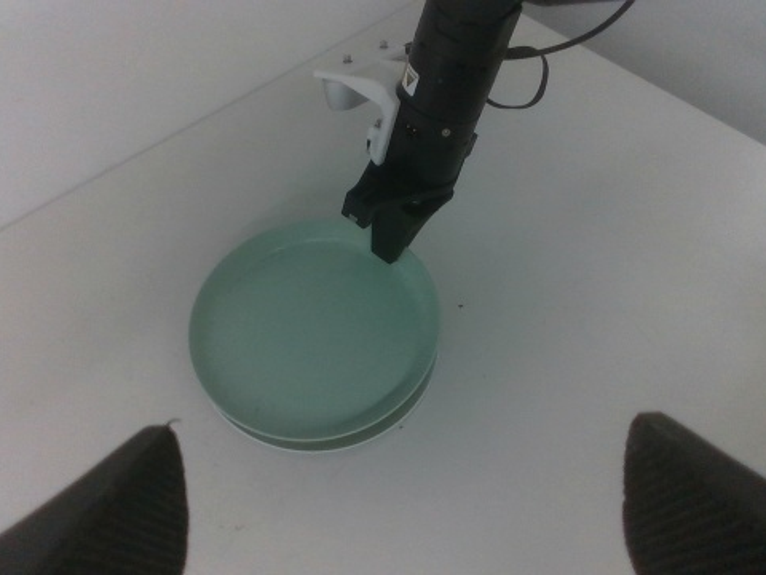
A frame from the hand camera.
Q: I'm about to grab the mint green bowl seen at 313,328. How wide is it? A rough figure will do.
A: around 19 centimeters
